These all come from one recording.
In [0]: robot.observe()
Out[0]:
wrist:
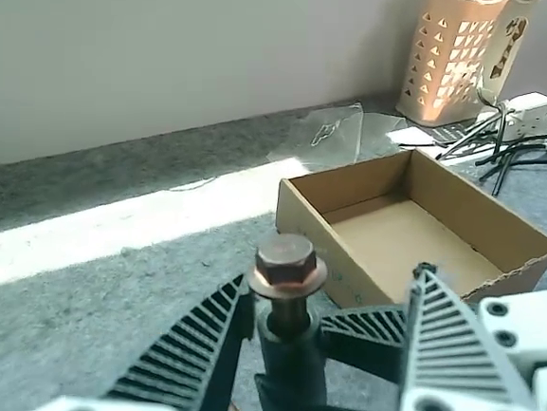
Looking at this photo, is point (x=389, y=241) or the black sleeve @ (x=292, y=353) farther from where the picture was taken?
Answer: point (x=389, y=241)
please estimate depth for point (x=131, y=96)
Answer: 456 millimeters
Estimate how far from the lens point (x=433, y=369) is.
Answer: 78 millimeters
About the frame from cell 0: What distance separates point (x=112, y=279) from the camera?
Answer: 317 millimeters
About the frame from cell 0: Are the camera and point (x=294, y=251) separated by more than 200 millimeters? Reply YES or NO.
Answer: NO
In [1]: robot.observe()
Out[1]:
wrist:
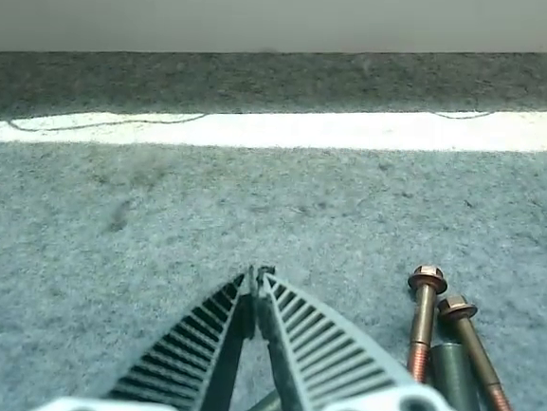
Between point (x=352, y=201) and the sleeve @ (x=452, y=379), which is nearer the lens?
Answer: the sleeve @ (x=452, y=379)
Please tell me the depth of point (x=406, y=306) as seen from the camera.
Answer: 234 millimeters
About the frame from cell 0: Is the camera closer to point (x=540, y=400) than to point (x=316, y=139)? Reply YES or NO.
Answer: YES
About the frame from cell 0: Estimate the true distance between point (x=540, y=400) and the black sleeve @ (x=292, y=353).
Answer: 59 millimeters
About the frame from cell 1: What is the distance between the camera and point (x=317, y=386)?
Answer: 86 millimeters
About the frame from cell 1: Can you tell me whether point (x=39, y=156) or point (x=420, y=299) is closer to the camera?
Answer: point (x=420, y=299)
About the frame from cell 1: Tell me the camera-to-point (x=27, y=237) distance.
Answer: 261 millimeters
